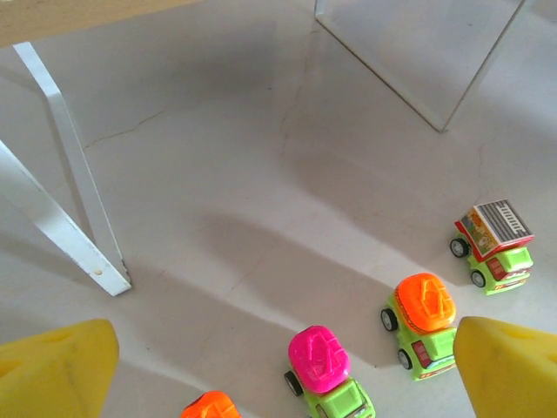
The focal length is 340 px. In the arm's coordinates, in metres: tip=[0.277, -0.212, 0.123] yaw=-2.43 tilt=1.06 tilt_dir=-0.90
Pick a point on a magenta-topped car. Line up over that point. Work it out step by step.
Magenta-topped car: pixel (318, 376)
Going straight down, the gripper lands at: (269, 389)
Gap right in the image ≈ 0.021 m
Gap up in the image ≈ 0.002 m
Image right, in the arm's axes = (cos(yaw), sin(yaw)) = (cos(-2.43), sin(-2.43)) = (-0.757, -0.653)
Image up, in the arm's axes = (-sin(yaw), cos(yaw)) = (0.653, -0.757)
Move = gap right * image right + gap up * image up = 0.021 * (-0.757, -0.653) + 0.002 * (0.653, -0.757) = (-0.015, -0.015) m
Goal = tip + move = (0.277, -0.212) + (-0.015, -0.015) = (0.262, -0.227) m
Length of the move = sqrt((-0.015)^2 + (-0.015)^2) = 0.021 m
Already lined up (within 0.02 m)? 0.021 >= 0.02, so no
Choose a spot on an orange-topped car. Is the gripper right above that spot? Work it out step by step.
Orange-topped car: pixel (420, 309)
Going straight down, the gripper lands at: (269, 389)
Gap right in the image ≈ 0.076 m
Gap up in the image ≈ 0.033 m
Image right, in the arm's axes = (cos(yaw), sin(yaw)) = (cos(-2.43), sin(-2.43)) = (-0.757, -0.653)
Image up, in the arm's axes = (-sin(yaw), cos(yaw)) = (0.653, -0.757)
Move = gap right * image right + gap up * image up = 0.076 * (-0.757, -0.653) + 0.033 * (0.653, -0.757) = (-0.036, -0.075) m
Goal = tip + move = (0.277, -0.212) + (-0.036, -0.075) = (0.241, -0.287) m
Length of the move = sqrt((-0.036)^2 + (-0.075)^2) = 0.083 m
Lined up (within 0.02 m)? 0.083 >= 0.02, so no
